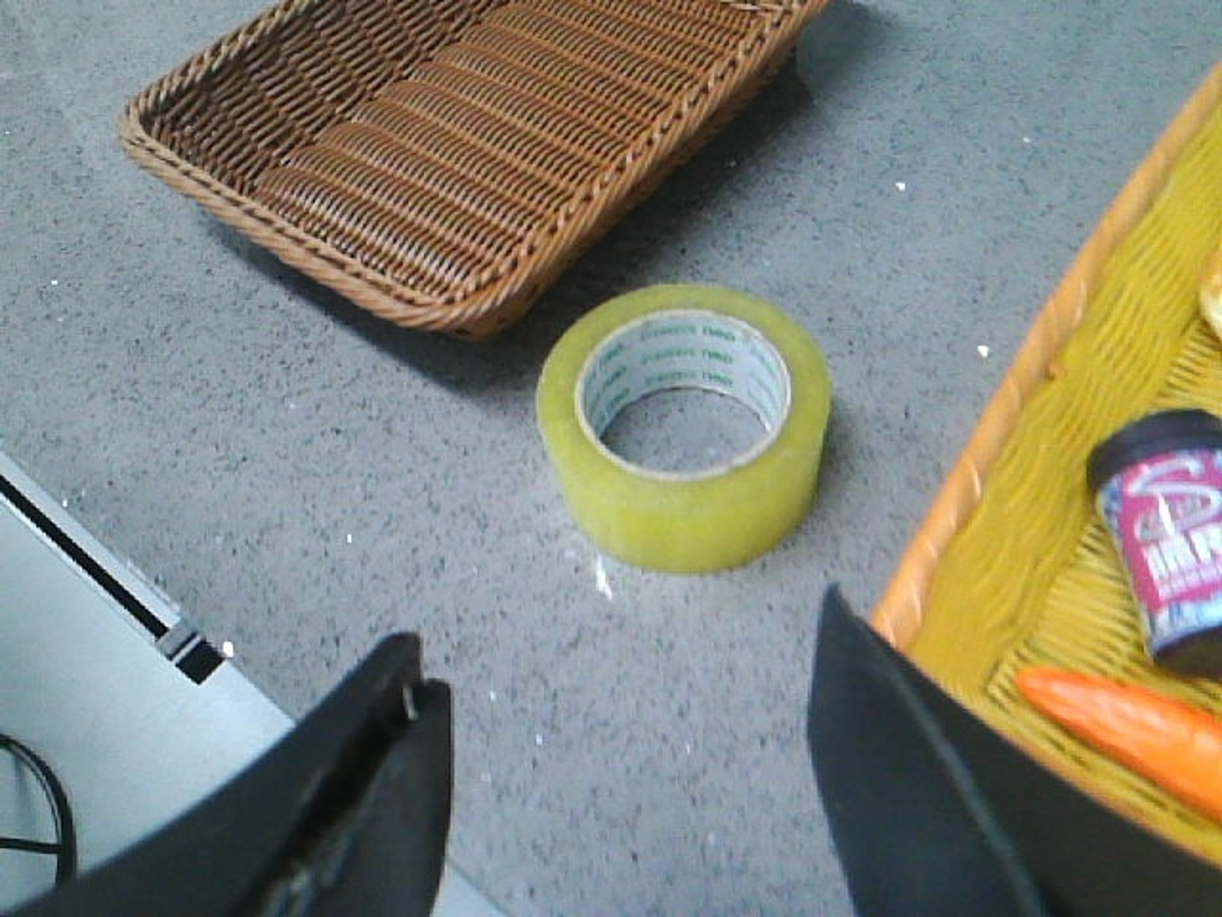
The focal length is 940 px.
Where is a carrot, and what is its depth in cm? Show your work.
Location: (1159, 736)
Endpoints: (1113, 757), (1152, 692)
Apparent span = sqrt((1152 - 1113)**2 + (757 - 692)**2) = 76 px
Actual span ~ 2.4 cm
Depth = focal length * actual span / apparent span = 940 * 2.4 / 76 = 29.7 cm
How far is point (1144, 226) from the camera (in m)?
0.37
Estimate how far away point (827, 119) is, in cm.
50.8
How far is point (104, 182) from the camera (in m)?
0.54
